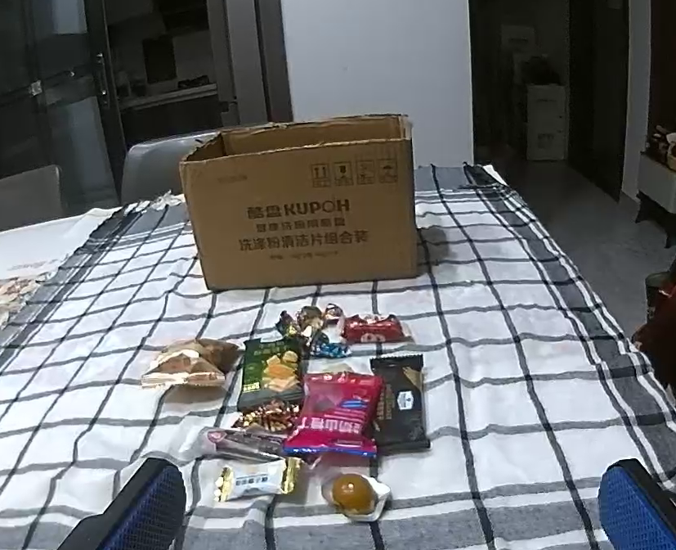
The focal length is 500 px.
In this photo, of the spot at (553, 515) and the spot at (48, 263), the more distant one is the spot at (48, 263).
Between the spot at (442, 153) and the spot at (158, 403), the distance is 1.5m.
The camera sees the spot at (442, 153) at a depth of 1.7m.
The spot at (564, 183) has a depth from the camera of 3.0m.
From the lens, the spot at (225, 87) is about 1.8m away.
The range from the camera to the spot at (600, 281) is 1.9m.
The vector from the spot at (553, 515) to the spot at (564, 183) has a length of 3.2m.
From where the picture was taken, the spot at (158, 403) is about 0.4m away.
